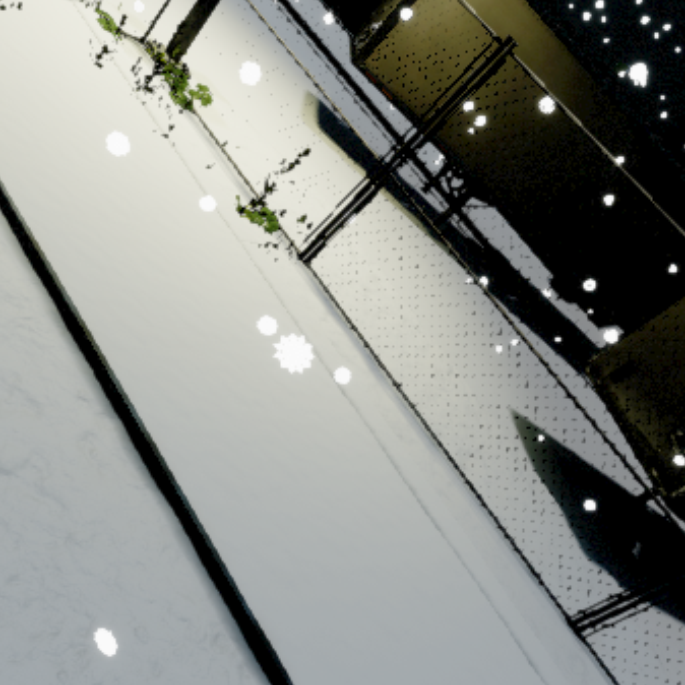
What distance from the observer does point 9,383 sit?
11.5 feet

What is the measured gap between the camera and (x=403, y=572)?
4824 mm

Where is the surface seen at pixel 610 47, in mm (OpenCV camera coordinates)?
(8307, -9212, 22063)

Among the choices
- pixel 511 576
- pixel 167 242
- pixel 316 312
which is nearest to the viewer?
pixel 167 242

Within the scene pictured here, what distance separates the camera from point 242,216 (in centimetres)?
740

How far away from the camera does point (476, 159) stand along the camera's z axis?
13.2m

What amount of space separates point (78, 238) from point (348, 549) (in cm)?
296

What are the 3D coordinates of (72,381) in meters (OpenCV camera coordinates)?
(-1.68, 0.24, 3.88)

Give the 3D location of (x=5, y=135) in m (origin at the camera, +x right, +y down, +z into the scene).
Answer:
(-2.57, -1.57, 4.81)

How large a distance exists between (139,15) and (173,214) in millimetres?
5677

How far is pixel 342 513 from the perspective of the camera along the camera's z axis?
4.75 m

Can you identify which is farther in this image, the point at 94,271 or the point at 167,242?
the point at 167,242

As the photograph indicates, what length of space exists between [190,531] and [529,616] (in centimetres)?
387

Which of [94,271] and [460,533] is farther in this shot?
[460,533]

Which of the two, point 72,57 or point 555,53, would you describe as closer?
point 72,57

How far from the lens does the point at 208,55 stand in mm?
11109

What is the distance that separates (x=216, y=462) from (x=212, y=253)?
2496 mm

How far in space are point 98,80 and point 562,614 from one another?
721cm

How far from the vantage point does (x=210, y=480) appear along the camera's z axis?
396 cm

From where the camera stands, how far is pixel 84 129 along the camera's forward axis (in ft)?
18.9

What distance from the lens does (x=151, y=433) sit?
12.6 feet

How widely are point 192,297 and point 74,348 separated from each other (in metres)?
1.31

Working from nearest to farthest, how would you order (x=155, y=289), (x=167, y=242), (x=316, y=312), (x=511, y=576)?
(x=155, y=289) < (x=167, y=242) < (x=511, y=576) < (x=316, y=312)
